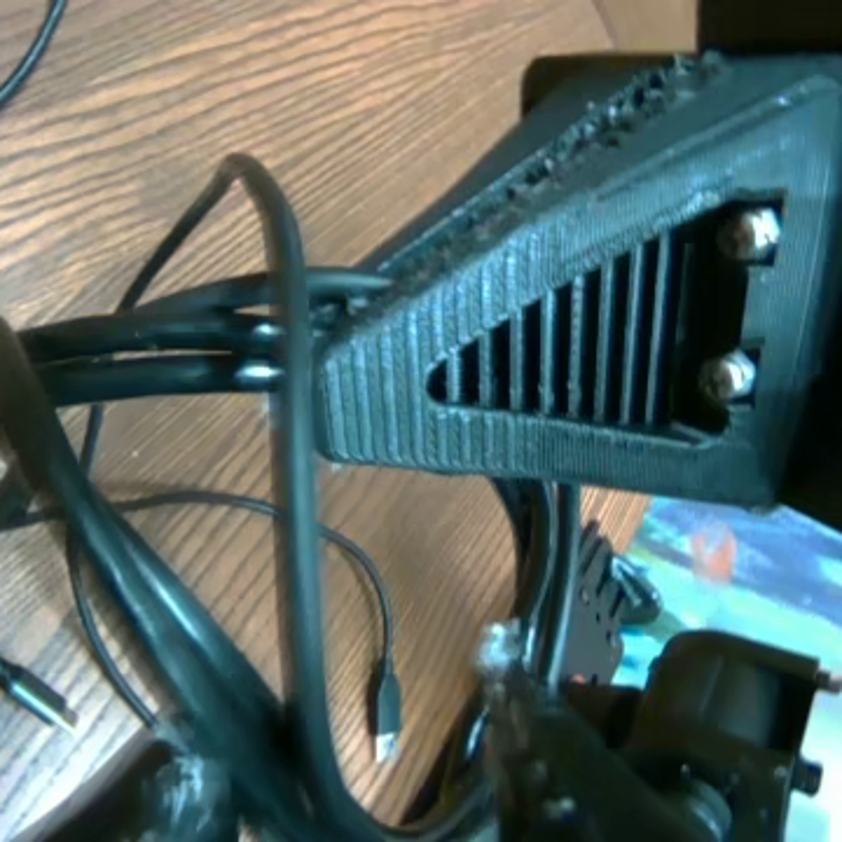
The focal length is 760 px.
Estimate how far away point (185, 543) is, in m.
0.330
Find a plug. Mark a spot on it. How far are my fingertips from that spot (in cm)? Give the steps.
Where the fingertips would meet: at (376, 691), depth ≈ 9.5 cm
Plug: at (389, 686), depth ≈ 38.2 cm
Forward = object depth − fingertip depth = 38.2 − 9.5 = 28.7 cm
Right of the fingertips ≈ 0.3 cm
Down from the fingertips ≈ 9.9 cm
Straight-line distance = √(forward² + right² + down²) = √(28.7² + 0.3² + 9.9²) = 30.4 cm
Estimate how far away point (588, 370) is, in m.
0.110
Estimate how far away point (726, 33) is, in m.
0.136
